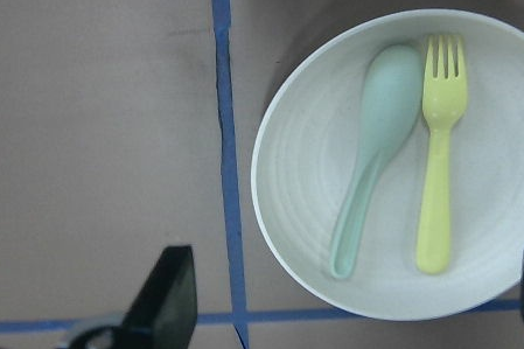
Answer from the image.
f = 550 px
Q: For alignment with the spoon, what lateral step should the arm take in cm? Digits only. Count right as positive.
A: 2.7
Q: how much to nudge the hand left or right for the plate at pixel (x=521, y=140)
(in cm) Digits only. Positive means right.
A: 11.1
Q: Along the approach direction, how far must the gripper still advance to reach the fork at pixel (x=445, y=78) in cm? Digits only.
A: 15.6
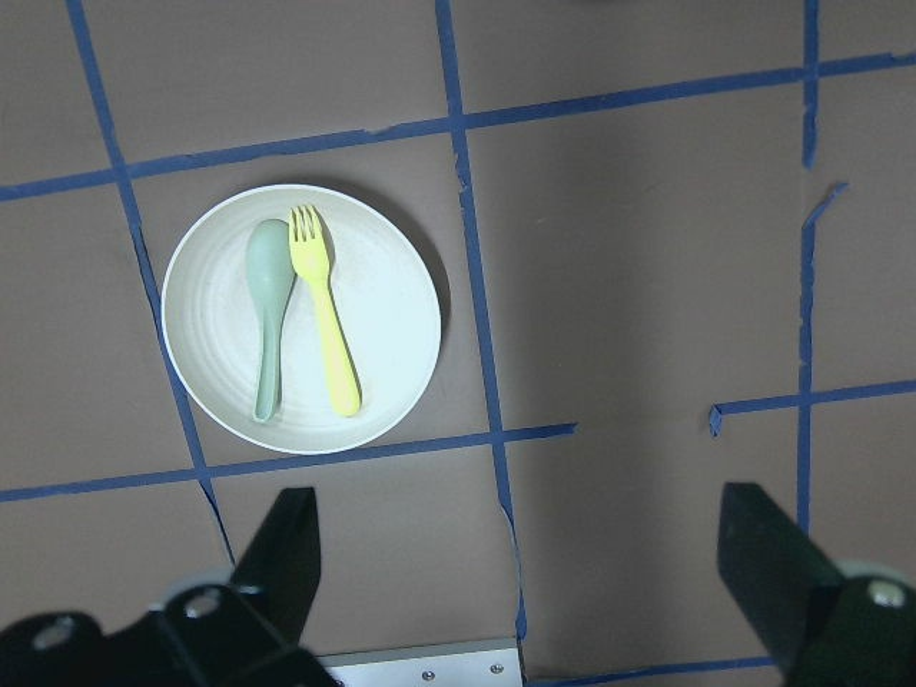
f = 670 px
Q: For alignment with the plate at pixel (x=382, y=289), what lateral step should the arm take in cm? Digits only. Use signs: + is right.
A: -8.2
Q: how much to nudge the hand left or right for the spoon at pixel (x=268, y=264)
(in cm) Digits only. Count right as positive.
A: -15.8
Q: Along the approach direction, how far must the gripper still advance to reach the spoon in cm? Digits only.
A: 31.5
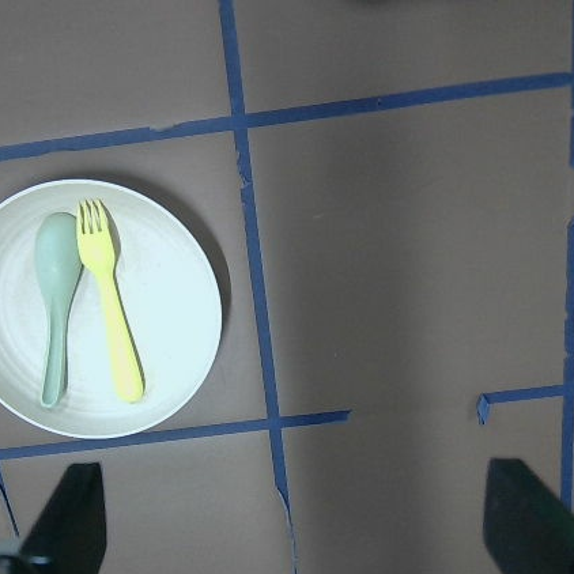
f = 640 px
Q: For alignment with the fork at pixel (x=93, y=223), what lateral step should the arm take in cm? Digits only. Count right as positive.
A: -13.0
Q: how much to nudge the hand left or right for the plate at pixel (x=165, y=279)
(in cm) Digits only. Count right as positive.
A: -8.1
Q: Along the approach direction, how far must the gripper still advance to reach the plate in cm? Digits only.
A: 32.9
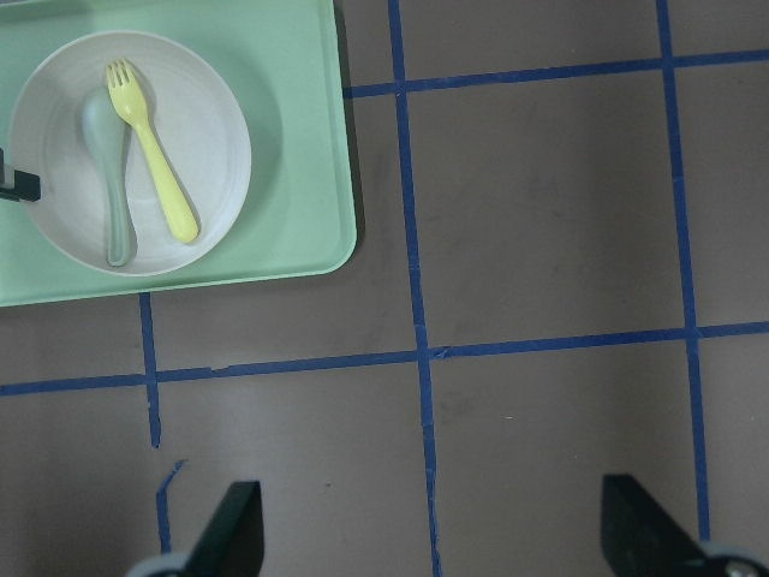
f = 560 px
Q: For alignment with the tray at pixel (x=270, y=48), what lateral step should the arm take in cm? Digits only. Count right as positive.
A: -11.7
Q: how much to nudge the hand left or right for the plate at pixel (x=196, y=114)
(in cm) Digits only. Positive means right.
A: -18.3
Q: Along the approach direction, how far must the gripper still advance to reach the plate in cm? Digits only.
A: 35.0
